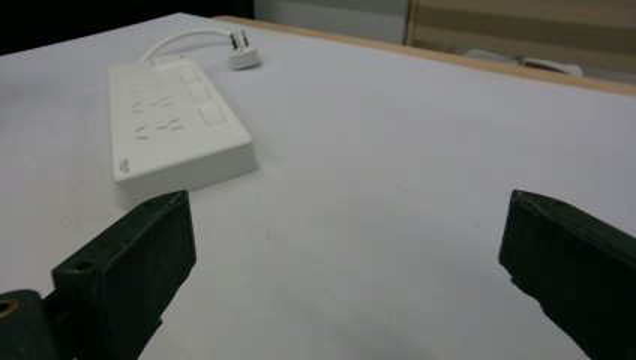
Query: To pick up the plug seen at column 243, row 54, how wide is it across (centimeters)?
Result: Around 3.0cm, I'd say.
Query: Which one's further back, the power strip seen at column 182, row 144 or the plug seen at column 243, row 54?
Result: My answer is the plug.
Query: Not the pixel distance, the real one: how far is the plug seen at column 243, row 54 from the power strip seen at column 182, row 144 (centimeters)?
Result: 19.7cm
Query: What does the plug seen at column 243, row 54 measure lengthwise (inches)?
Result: close to 1.7in
